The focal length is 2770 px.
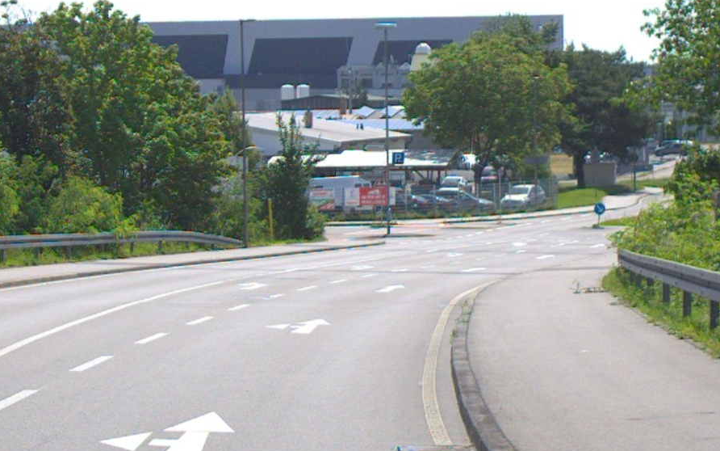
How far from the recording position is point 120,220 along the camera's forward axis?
7901 cm

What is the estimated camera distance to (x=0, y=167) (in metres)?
72.5

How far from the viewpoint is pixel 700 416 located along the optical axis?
1877cm

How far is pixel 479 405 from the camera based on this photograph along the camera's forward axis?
873 inches

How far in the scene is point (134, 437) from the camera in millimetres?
18400

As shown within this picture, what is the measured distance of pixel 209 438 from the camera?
18.5 m

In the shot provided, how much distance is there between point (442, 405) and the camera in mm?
22207

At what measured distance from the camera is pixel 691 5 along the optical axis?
68.4m

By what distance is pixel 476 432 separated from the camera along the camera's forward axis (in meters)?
19.3
